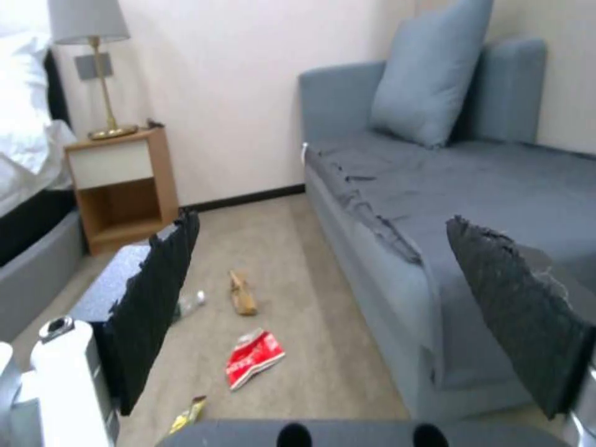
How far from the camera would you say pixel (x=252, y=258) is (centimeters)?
The camera is 137.8 cm from pixel (x=252, y=258).

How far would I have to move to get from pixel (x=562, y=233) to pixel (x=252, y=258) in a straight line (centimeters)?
Best guess: 108.0 cm.

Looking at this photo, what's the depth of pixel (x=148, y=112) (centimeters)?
It's roughly 177.0 cm from the lens.

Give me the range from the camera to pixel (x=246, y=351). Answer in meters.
Depth: 0.869 m.

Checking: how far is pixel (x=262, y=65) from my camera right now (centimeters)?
180.5 cm from the camera.

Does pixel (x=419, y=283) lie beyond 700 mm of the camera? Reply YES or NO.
NO.

